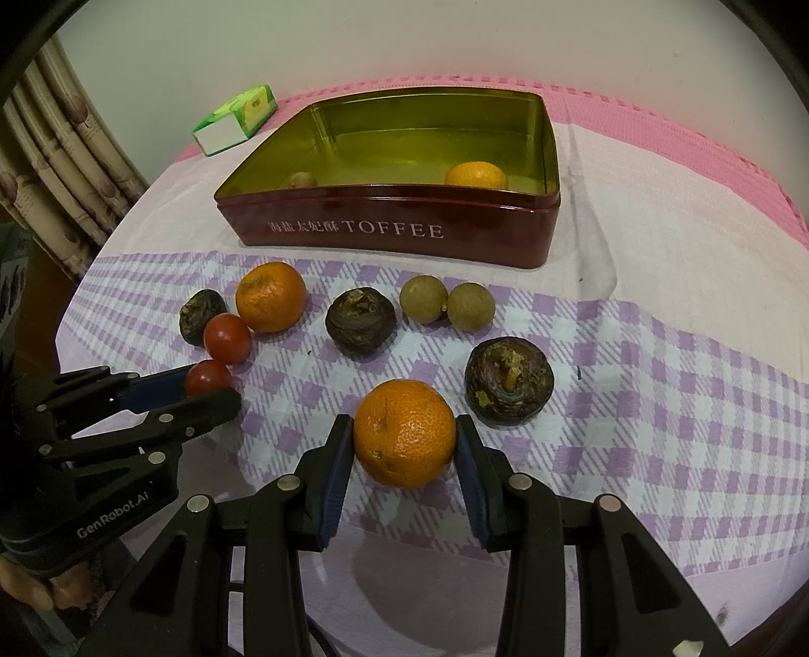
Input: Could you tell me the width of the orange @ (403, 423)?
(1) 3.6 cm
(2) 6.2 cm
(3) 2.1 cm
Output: (1)
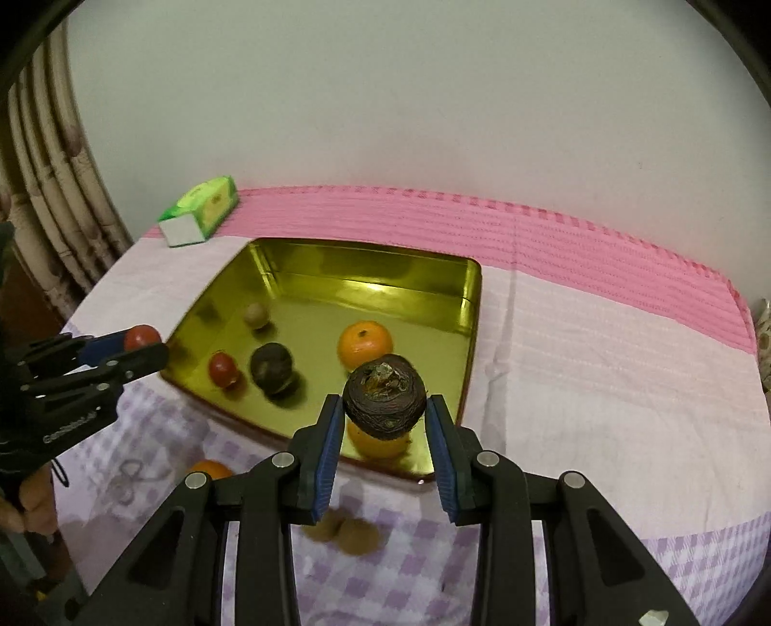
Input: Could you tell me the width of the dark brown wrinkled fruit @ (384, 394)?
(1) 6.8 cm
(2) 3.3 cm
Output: (2)
